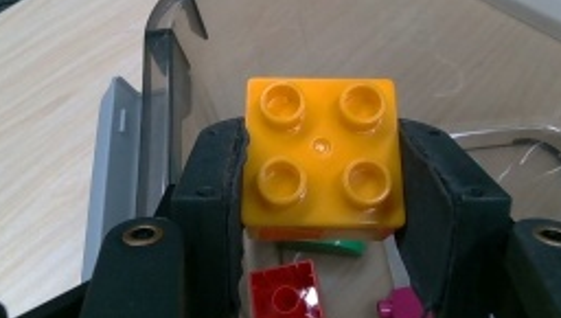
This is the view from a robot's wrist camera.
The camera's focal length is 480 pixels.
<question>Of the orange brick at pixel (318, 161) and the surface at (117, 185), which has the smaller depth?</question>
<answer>the orange brick at pixel (318, 161)</answer>
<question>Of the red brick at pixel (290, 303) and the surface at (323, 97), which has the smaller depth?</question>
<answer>the surface at (323, 97)</answer>
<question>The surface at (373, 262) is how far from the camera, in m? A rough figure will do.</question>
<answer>about 0.25 metres</answer>
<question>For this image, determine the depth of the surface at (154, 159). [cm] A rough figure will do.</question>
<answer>about 14 centimetres</answer>
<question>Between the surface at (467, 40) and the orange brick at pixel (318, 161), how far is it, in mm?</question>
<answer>about 166 millimetres</answer>
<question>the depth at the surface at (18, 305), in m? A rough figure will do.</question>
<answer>about 0.26 metres</answer>
